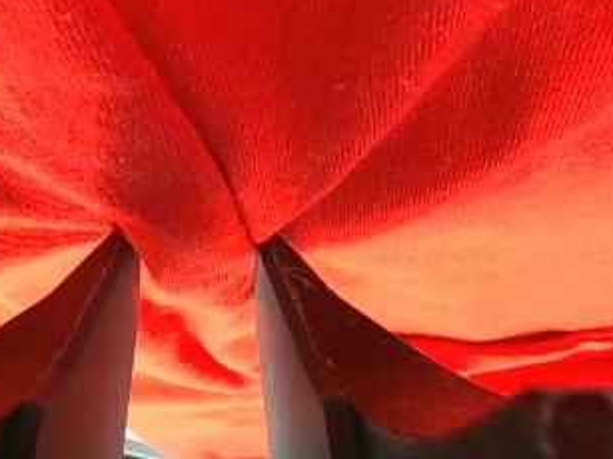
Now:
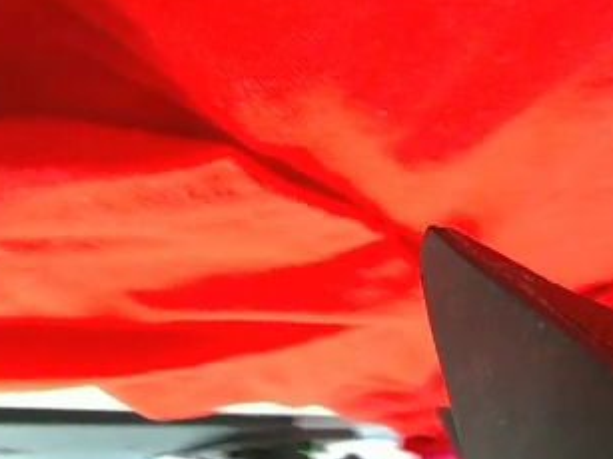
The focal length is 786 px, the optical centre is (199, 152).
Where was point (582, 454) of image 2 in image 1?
on the gripper
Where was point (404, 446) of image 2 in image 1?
out of view
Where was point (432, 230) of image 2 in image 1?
on the gripper
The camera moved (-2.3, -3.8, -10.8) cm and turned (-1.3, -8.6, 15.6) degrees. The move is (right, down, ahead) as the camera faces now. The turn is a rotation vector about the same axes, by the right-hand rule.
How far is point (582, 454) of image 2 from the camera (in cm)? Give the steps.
In image 1: it moves with the camera, so can't triangulate
Depth by eye ≈ 8.6 cm
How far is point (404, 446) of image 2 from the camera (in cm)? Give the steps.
In image 1: out of view, so can't triangulate
Depth by eye ≈ 63.4 cm
